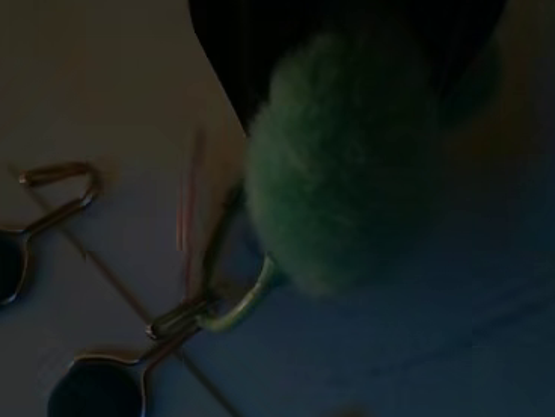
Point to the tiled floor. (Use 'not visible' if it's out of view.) not visible
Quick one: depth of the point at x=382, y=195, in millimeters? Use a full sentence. The camera is separated from the point at x=382, y=195 by 69 mm.
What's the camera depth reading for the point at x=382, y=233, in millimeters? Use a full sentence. The point at x=382, y=233 sits 71 mm from the camera.
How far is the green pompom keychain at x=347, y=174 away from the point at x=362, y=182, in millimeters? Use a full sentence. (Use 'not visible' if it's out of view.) The distance from the green pompom keychain at x=347, y=174 to the point at x=362, y=182 is 2 mm.
